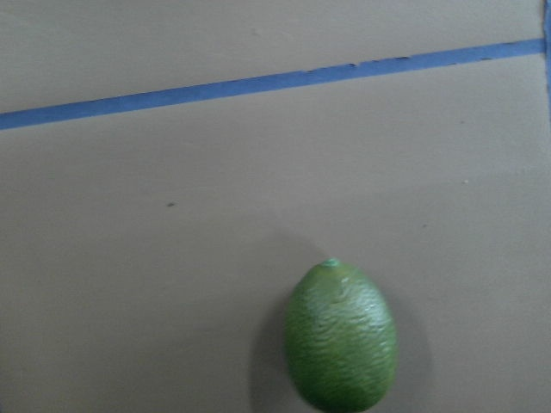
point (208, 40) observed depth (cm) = 25.3
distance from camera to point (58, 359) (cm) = 26.2
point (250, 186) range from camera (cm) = 26.2
